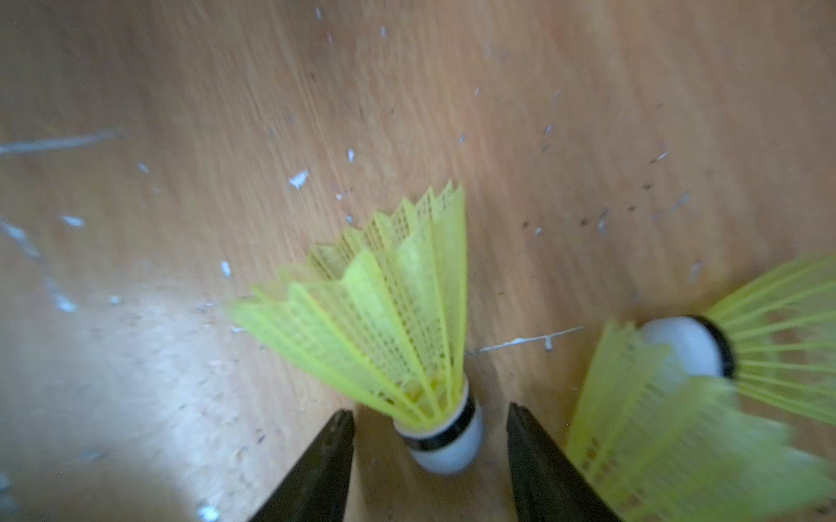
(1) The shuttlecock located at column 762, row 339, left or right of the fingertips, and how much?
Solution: Right: 12.5 centimetres
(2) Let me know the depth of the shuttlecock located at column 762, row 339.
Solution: About 10.7 centimetres
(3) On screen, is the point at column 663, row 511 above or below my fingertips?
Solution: Below
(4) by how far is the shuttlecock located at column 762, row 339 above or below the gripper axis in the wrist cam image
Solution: Up: 1.5 centimetres
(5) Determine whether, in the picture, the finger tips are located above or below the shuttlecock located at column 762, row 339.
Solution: Below
